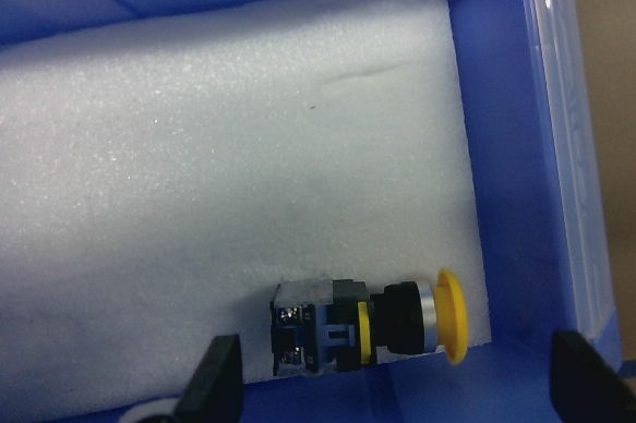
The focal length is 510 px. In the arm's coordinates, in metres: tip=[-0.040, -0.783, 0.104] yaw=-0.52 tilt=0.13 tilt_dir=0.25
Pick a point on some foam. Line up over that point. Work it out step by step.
Foam: pixel (200, 160)
Where the gripper would land: (374, 305)
Gap right in the picture ≈ -0.073 m
Gap up in the picture ≈ 0.059 m
Picture right, in the arm's axes = (cos(yaw), sin(yaw)) = (cos(-0.52), sin(-0.52)) = (0.868, -0.497)
Picture up, in the arm's axes = (-sin(yaw), cos(yaw)) = (0.497, 0.868)
Move = gap right × picture right + gap up × picture up = -0.073 × (0.868, -0.497) + 0.059 × (0.497, 0.868) = (-0.034, 0.087) m
Goal = tip + move = (-0.040, -0.783) + (-0.034, 0.087) = (-0.074, -0.696) m
Distance to move = √((-0.034)² + 0.087²) = 0.093 m
Lined up to begin with (within 0.02 m)? 0.093 ≥ 0.02, so no
